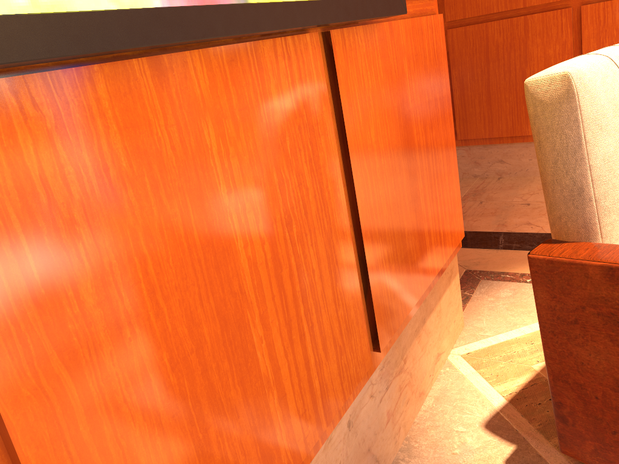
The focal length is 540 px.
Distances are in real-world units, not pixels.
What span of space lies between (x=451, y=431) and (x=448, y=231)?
0.60 meters

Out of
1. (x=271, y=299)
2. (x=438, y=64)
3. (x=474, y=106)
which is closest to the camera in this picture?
(x=271, y=299)

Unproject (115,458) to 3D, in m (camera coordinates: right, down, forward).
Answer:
(-0.23, 0.30, 0.64)

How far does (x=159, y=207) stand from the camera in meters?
0.70

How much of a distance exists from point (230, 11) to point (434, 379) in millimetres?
1402

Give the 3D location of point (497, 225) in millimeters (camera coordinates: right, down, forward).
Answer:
(1022, 82, 2917)

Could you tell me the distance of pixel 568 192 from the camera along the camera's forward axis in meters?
1.19

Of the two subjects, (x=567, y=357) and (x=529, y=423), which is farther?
(x=529, y=423)

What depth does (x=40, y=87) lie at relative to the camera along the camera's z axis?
0.56 m

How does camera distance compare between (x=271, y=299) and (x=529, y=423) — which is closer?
(x=271, y=299)

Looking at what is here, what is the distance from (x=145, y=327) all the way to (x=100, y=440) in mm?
138

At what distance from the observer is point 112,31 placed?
1.82 ft

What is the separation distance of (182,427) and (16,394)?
26cm

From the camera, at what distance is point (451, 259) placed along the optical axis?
183 cm

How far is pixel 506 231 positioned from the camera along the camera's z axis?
2.81 m

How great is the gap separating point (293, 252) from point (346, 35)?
0.49 meters

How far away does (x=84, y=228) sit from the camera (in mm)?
606

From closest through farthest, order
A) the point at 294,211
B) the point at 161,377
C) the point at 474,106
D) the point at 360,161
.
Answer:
the point at 161,377
the point at 294,211
the point at 360,161
the point at 474,106

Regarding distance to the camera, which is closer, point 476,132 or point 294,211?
point 294,211

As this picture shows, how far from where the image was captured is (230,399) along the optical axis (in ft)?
2.70

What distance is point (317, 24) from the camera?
90 cm

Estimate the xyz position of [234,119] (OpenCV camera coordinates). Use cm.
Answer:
(-12, -14, 83)

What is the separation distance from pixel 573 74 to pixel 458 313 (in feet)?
3.50
